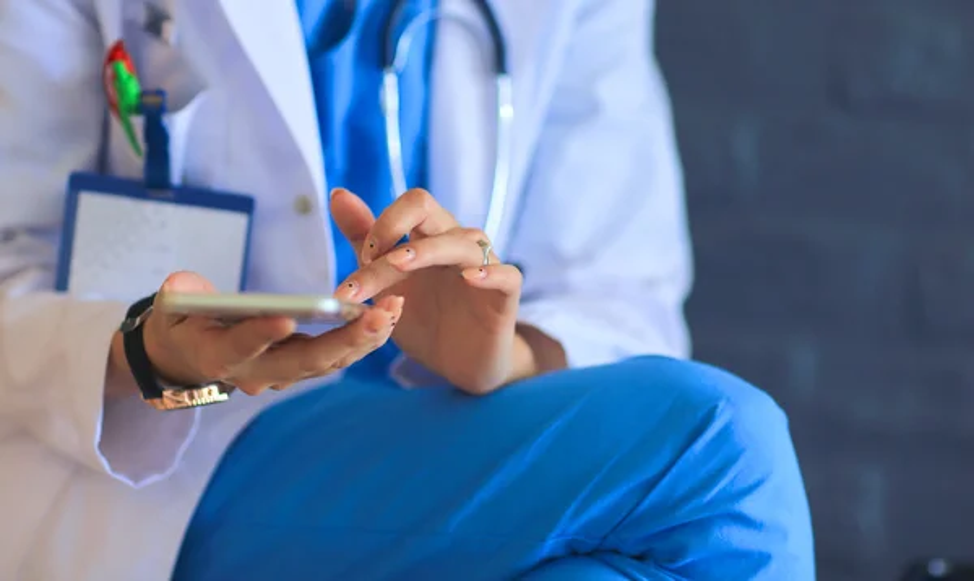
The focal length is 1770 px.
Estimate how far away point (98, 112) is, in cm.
124.9
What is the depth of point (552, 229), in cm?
135.8
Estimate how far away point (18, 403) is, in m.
1.17
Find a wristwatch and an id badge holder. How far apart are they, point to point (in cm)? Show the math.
Wristwatch: at (150, 375), depth ≈ 108.1 cm
Id badge holder: at (150, 226), depth ≈ 121.6 cm
Difference in the image plane ≈ 9.9 cm
Depth difference = 121.6 - 108.1 = 13.5 cm
Straight-line distance = √(difference in the image plane² + depth difference²) = √(9.9² + 13.5²) = 16.7 cm
